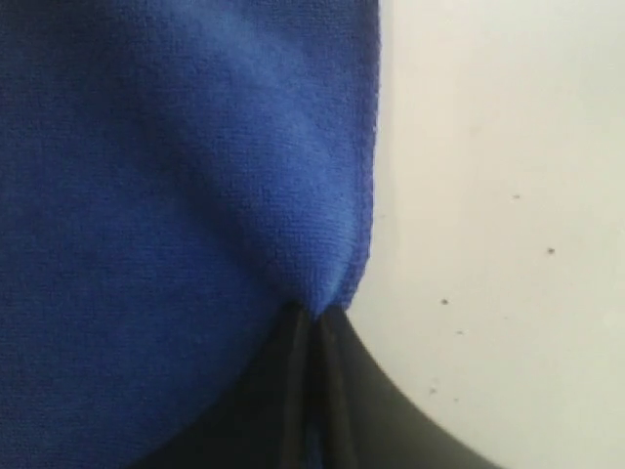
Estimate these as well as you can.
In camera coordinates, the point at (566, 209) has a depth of 14.8 cm.
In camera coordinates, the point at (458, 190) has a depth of 14.3 cm.
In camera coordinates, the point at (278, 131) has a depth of 11.9 cm.
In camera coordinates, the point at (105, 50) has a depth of 11.8 cm.
